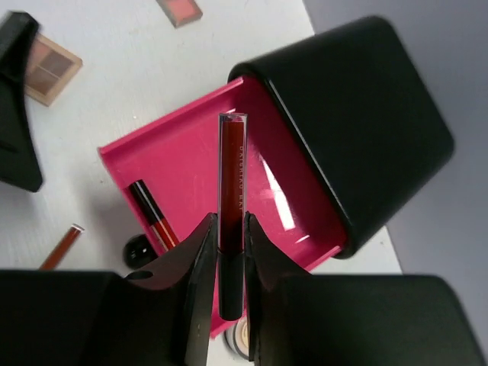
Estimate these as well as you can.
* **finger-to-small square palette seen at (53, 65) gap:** 0.324 m
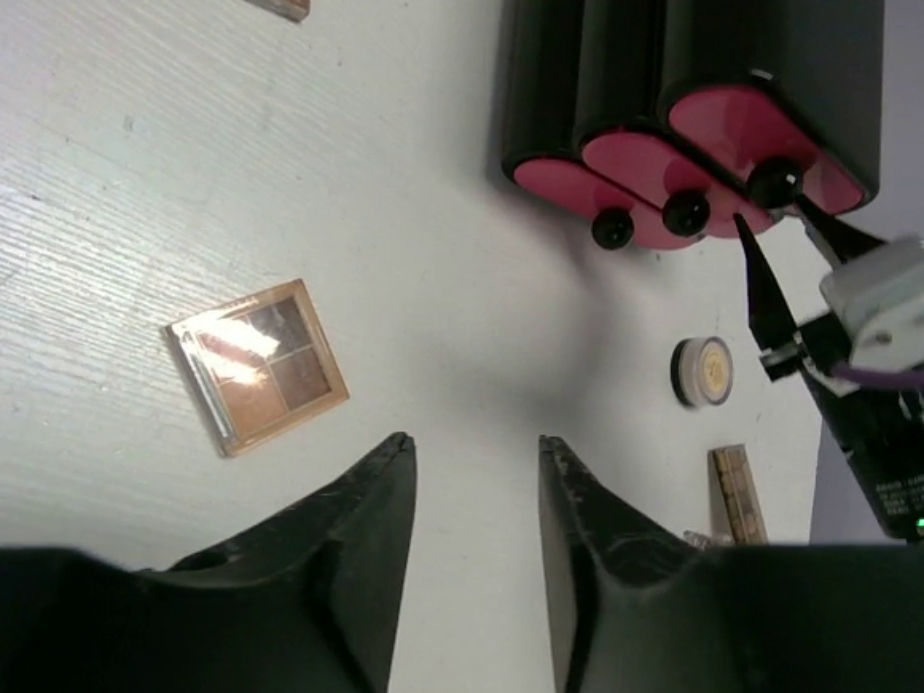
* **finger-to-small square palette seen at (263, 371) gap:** 0.195 m
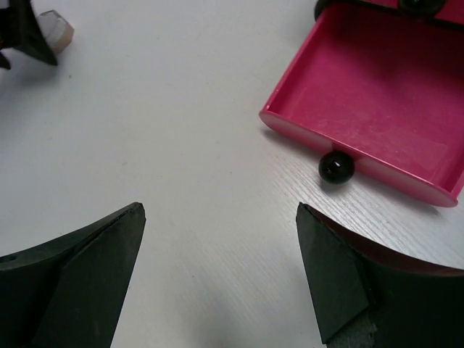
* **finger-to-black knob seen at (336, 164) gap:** 0.131 m
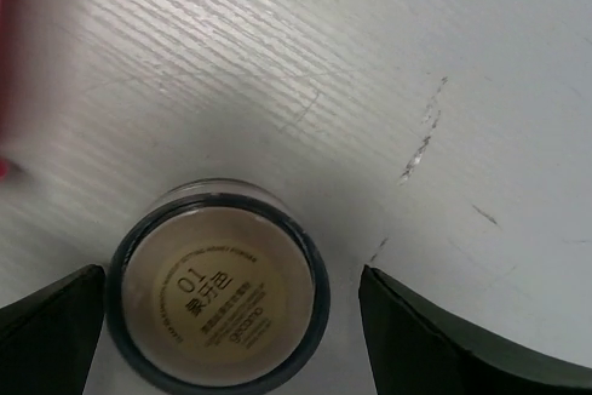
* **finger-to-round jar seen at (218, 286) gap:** 0.020 m
